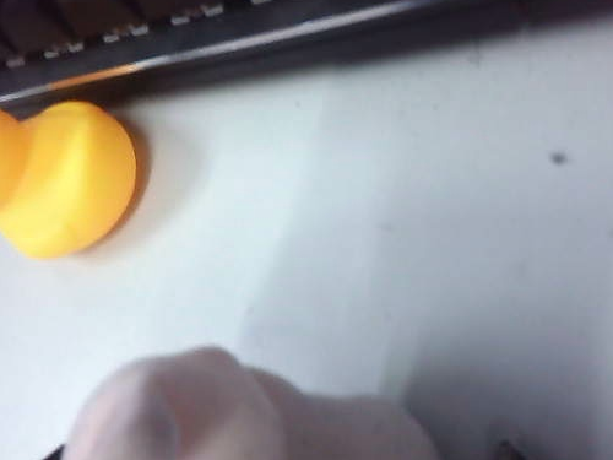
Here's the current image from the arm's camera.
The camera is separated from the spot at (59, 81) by 6.1in.
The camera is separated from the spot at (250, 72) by 6.2in.
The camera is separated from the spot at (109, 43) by 5.8in.
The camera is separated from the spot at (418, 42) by 5.3in.
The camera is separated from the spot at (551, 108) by 4.5in.
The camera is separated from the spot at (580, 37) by 4.5in.
